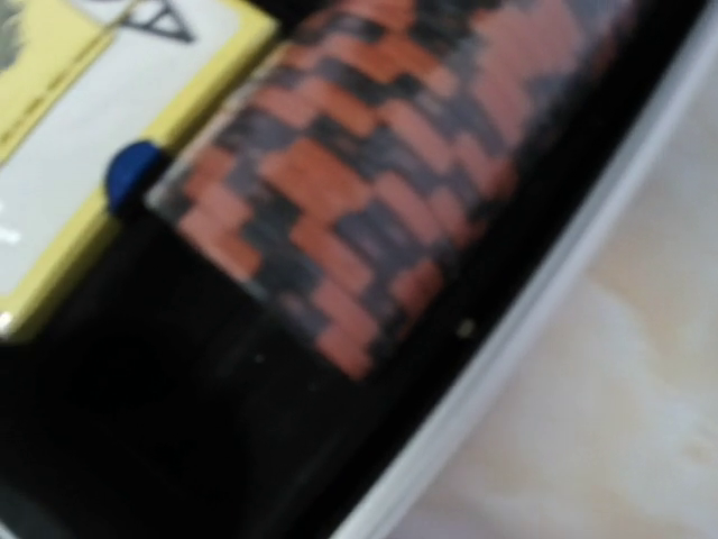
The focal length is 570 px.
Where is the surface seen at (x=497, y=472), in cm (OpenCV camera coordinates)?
(2.6, 3.7, 9.9)

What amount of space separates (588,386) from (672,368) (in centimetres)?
1.9

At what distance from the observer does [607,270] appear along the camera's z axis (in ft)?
0.345

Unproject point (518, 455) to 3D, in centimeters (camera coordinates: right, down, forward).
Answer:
(3.0, 3.4, 9.9)

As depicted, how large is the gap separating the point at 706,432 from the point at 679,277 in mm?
31

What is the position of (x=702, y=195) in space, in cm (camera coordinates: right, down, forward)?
(7.3, -1.5, 10.8)

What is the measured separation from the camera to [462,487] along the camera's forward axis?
98 millimetres

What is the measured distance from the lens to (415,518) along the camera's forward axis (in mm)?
97

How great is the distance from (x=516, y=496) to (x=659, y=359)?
0.038m

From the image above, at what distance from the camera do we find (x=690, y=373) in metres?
0.102

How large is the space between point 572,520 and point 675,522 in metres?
0.022

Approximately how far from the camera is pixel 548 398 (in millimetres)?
101

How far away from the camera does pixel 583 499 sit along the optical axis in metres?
0.098

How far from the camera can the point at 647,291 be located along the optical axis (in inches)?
4.12

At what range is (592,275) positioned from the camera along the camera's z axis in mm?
105

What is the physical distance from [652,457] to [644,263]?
0.038 metres

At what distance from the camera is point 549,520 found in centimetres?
9.7
